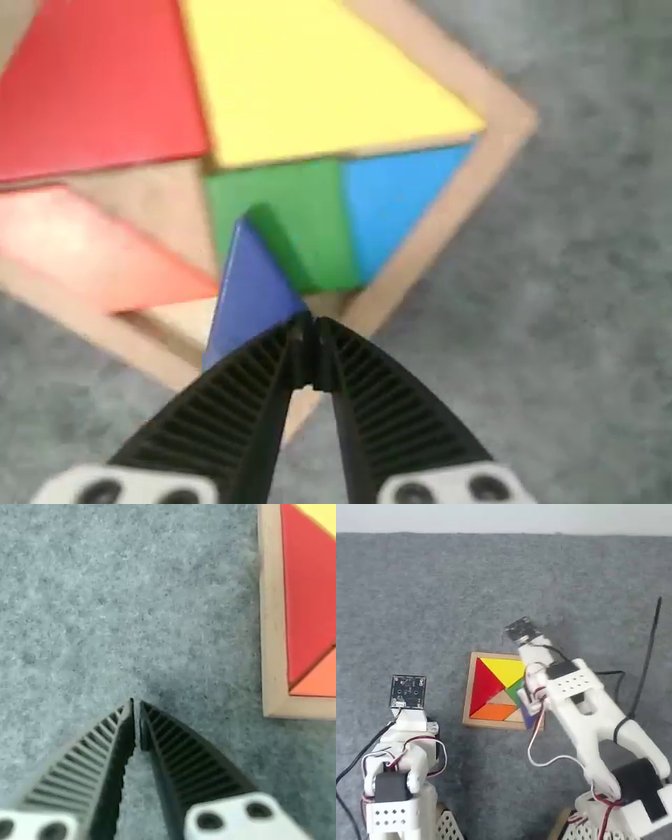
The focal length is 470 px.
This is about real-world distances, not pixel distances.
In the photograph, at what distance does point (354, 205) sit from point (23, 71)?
85 millimetres

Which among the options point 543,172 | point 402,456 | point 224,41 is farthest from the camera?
point 543,172

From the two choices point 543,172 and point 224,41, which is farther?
point 543,172

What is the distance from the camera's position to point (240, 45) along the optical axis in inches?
4.40

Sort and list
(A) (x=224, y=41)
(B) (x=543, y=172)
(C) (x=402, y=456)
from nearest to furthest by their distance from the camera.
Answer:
(C) (x=402, y=456) → (A) (x=224, y=41) → (B) (x=543, y=172)

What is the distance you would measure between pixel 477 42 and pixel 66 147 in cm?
10.6

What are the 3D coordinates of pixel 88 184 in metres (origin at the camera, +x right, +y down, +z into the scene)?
(-0.064, -0.017, 0.118)

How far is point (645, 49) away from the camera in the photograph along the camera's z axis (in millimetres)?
125

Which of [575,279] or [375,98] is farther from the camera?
[575,279]

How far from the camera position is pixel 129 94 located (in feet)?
0.370

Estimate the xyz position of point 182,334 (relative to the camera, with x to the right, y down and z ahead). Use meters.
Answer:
(-0.047, 0.024, 0.136)

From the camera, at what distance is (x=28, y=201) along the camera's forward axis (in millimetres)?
118

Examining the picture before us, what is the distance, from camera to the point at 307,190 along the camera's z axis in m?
0.120

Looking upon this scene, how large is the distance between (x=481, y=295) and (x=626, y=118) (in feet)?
0.203

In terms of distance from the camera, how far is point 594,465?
154mm

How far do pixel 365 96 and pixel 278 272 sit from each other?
49mm

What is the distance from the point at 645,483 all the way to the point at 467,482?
0.400 ft

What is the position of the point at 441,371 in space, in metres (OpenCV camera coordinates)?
(0.029, 0.036, 0.145)

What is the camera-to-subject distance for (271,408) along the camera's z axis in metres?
0.098

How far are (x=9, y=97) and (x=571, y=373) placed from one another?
17.0 centimetres

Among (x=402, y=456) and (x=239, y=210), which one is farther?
(x=239, y=210)

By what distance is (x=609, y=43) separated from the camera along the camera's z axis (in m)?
0.125

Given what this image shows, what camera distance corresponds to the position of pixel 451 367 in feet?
0.475
